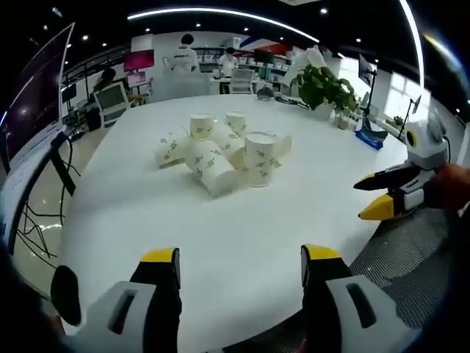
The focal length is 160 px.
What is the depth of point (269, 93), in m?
0.951
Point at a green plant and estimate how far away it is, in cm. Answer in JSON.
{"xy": [319, 87], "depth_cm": 59.7}
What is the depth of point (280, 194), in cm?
27.6
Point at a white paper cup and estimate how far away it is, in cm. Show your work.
Position in the image: (258, 158)
Opposite edges: (244, 159), (274, 159)
Span in pixels = 274 - 244 = 30 px
Actual span ≈ 5.3 cm
Depth = focal length × actual span / span in pixels = 160 × 5.3 / 30 = 28.3 cm
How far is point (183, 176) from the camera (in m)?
0.296
